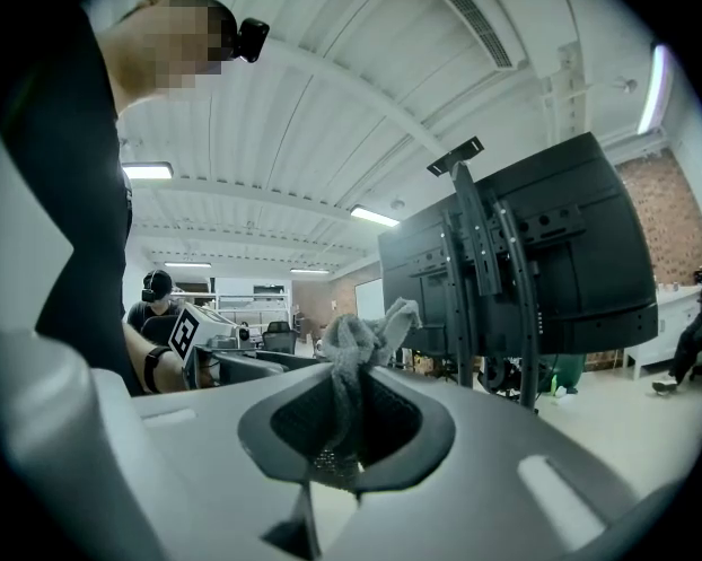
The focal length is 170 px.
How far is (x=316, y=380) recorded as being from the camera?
0.263 ft

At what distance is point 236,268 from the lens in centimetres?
427.1

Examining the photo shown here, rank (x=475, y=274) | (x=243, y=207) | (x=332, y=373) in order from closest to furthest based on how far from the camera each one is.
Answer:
(x=332, y=373), (x=475, y=274), (x=243, y=207)

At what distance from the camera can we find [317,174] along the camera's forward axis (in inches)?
76.48

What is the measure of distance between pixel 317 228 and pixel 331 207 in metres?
0.79

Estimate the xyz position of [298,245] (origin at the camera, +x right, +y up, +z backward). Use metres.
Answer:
(-1.239, 0.824, -3.894)

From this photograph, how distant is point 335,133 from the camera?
139.5 cm

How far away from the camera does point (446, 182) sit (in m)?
2.06

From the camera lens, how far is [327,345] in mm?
102

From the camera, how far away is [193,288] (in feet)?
12.48

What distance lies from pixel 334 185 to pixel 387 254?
1714 mm

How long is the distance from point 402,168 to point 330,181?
3.143 ft

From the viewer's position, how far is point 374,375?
86 mm

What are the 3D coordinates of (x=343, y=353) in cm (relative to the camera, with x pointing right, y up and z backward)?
(-0.4, -4.2, -9.4)

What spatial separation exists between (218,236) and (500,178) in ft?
13.51

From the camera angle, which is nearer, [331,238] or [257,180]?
[257,180]

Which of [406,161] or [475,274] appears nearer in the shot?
[475,274]
